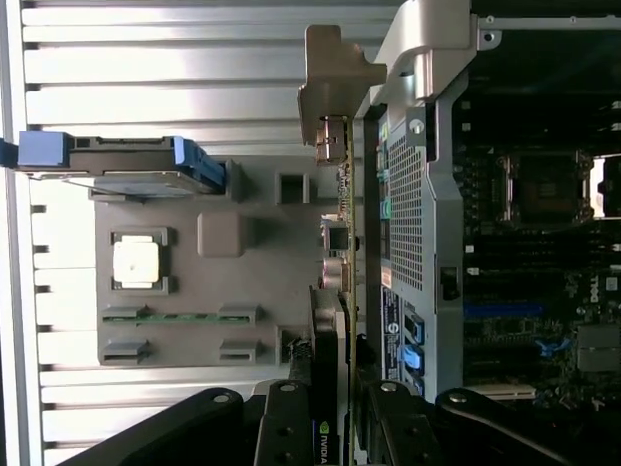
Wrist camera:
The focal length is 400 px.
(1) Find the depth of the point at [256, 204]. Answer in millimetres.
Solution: 391 mm, roughly.
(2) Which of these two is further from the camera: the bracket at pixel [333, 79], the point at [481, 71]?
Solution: It's the point at [481, 71].
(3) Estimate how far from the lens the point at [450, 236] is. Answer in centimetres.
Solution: It's roughly 22.9 cm from the lens.
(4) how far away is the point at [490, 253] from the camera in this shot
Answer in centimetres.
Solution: I'd say 38.0 cm.
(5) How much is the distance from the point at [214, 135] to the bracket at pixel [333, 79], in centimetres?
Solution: Best guess: 29.4 cm.
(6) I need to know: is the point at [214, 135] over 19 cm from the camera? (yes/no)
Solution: Yes.
